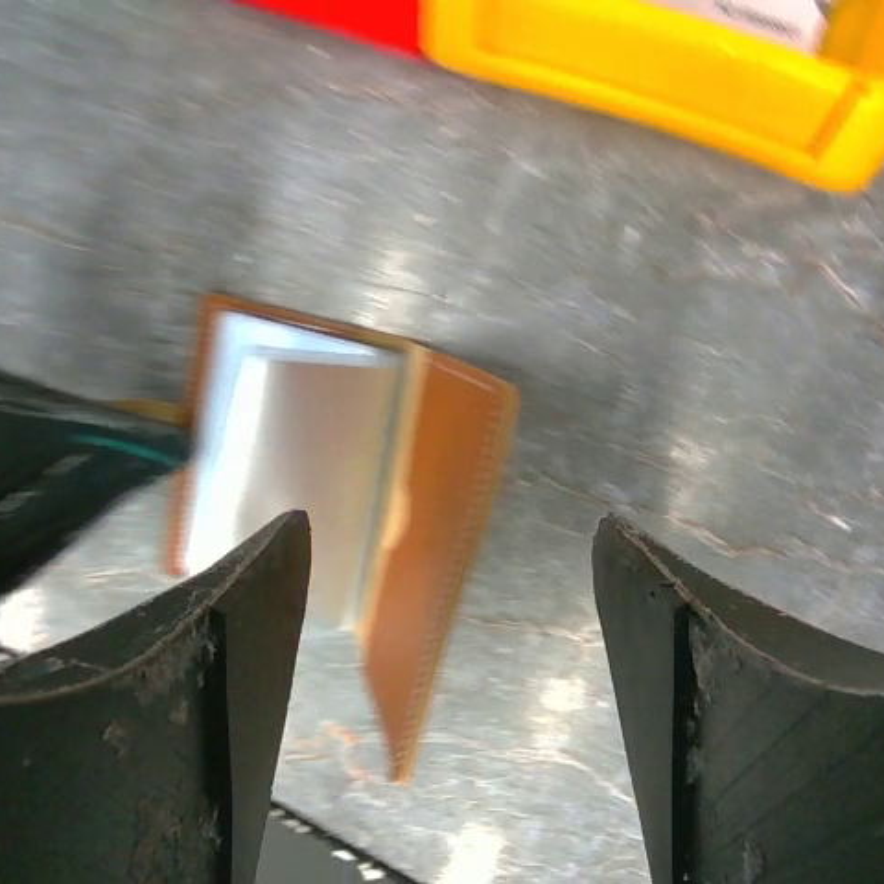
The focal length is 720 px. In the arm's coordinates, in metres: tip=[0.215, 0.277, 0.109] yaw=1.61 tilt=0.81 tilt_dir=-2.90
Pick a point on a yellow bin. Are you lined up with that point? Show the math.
Yellow bin: pixel (824, 118)
Where the gripper would land, going straight down: (507, 472)
Gap right in the image ≈ 0.082 m
Gap up in the image ≈ 0.093 m
Image right, in the arm's axes = (cos(yaw), sin(yaw)) = (cos(1.61), sin(1.61)) = (-0.039, 0.999)
Image up, in the arm's axes = (-sin(yaw), cos(yaw)) = (-0.999, -0.039)
Move = gap right · image right + gap up · image up = 0.082 · (-0.039, 0.999) + 0.093 · (-0.999, -0.039) = (-0.096, 0.078) m
Target = tip + move = (0.215, 0.277) + (-0.096, 0.078) = (0.119, 0.355) m
Length of the move = √((-0.096)² + 0.078²) = 0.124 m
Lined up (within 0.02 m)? 0.124 ≥ 0.02, so no
